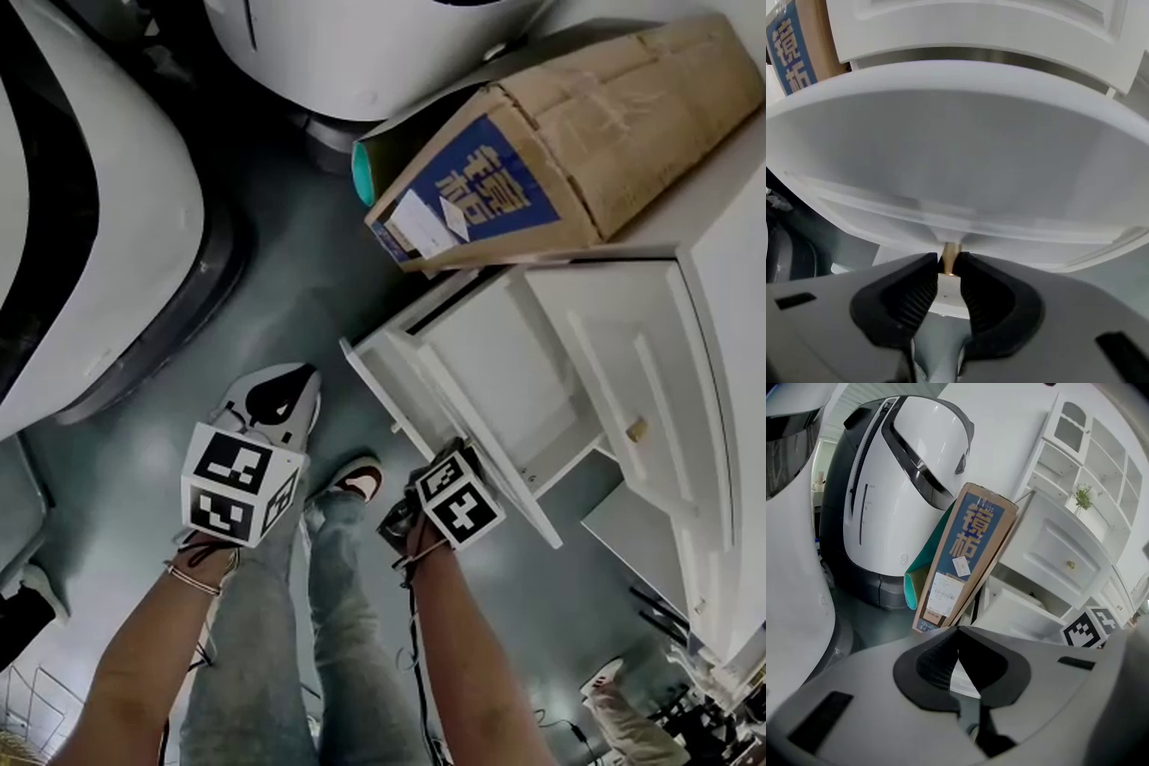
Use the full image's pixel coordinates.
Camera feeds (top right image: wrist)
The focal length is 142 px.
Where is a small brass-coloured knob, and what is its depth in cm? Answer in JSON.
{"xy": [947, 257], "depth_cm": 10.7}
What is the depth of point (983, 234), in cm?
10.1
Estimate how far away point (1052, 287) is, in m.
0.052
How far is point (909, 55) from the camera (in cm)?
13.1
